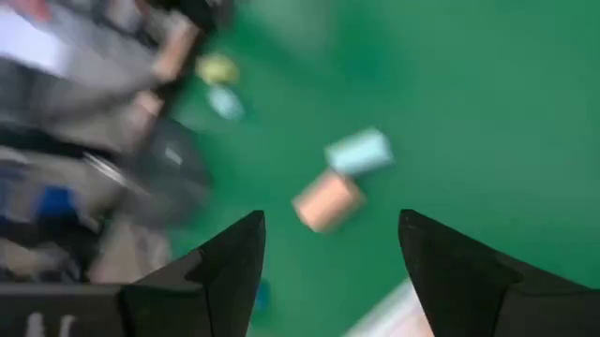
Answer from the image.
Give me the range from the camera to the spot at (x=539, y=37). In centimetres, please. 23.4 centimetres
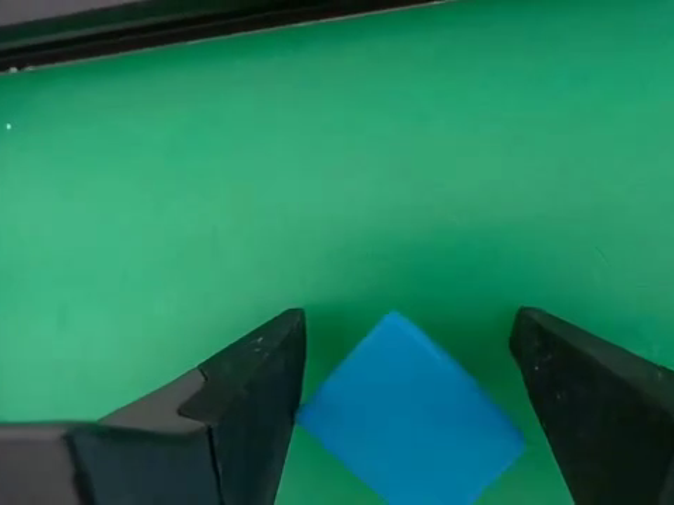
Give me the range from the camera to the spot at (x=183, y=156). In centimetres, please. 12.6 centimetres
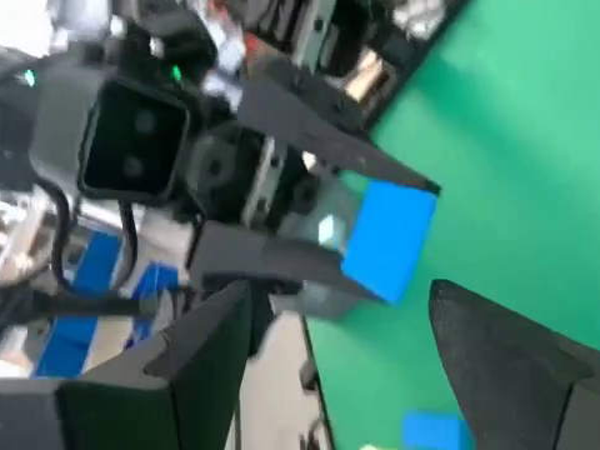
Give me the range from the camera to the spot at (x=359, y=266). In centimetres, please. 11.5 centimetres
